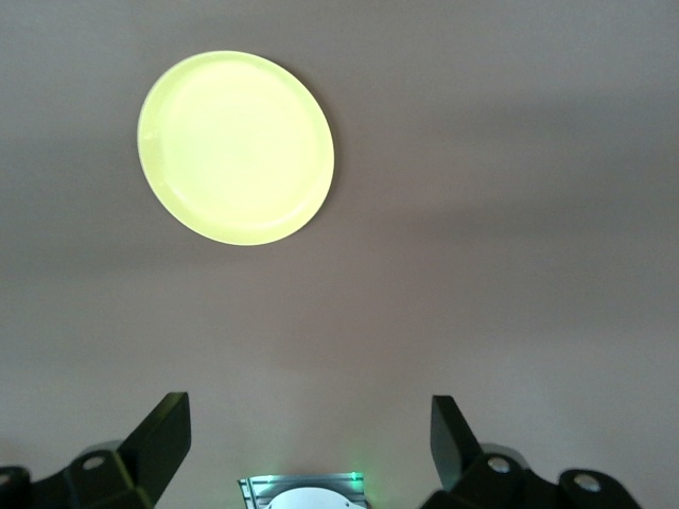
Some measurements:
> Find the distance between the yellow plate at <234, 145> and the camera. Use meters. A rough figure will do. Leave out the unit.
0.40
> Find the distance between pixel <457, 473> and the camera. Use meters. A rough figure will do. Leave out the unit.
0.12
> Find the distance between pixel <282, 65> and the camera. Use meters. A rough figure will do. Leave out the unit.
0.37
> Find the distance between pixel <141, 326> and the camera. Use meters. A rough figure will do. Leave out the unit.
0.50
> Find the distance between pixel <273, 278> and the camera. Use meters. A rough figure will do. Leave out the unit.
0.47
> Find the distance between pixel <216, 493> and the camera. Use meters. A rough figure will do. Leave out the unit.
0.65
